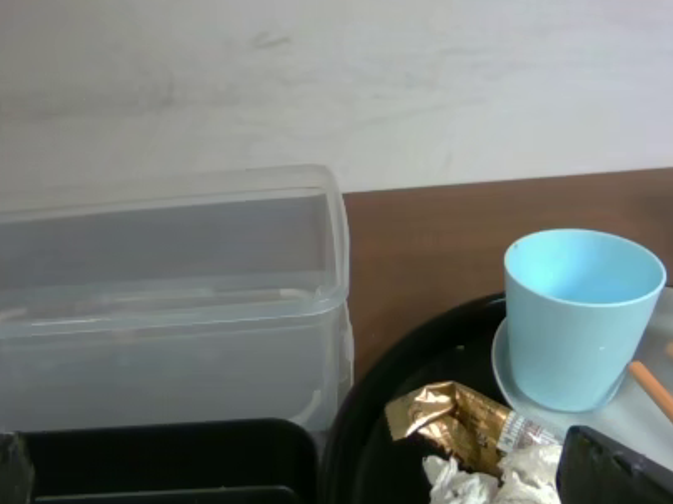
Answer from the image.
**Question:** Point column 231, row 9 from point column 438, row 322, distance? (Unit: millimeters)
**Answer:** 381

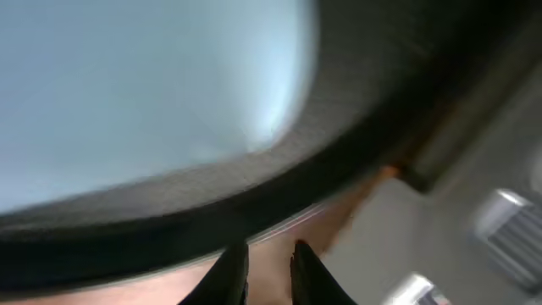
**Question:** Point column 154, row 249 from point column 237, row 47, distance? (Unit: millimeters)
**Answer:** 108

